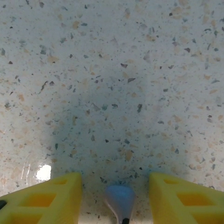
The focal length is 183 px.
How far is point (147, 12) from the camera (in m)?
0.084
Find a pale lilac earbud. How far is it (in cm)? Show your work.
Pixel: (120, 197)
Edge pixels: (105, 202), (133, 206)
Size in pixels = sqrt((133 - 105)**2 + (206 - 202)**2) = 28 px
Real size ~ 1.4 cm
Distance from the camera = focal length * real size / size in pixels = 183 * 1.4 / 28 = 9.2 cm
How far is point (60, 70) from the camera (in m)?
0.088
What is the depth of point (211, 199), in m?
0.064
